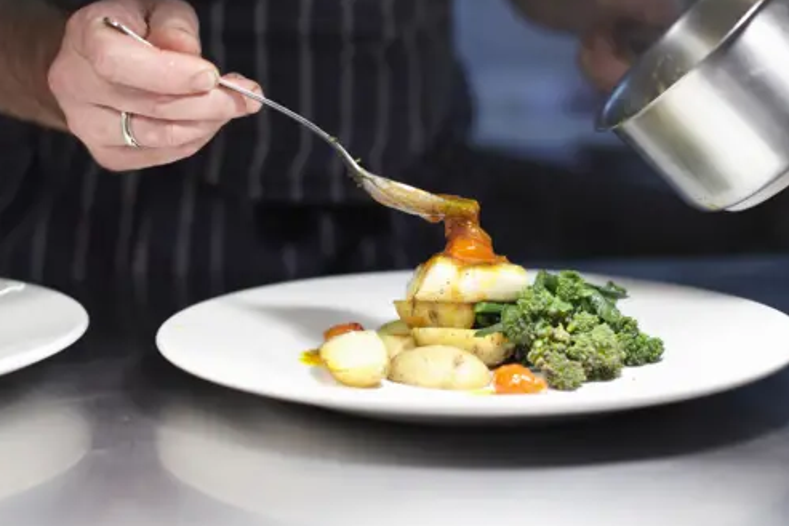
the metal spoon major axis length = 20 cm.
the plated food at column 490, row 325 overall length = 15 cm.
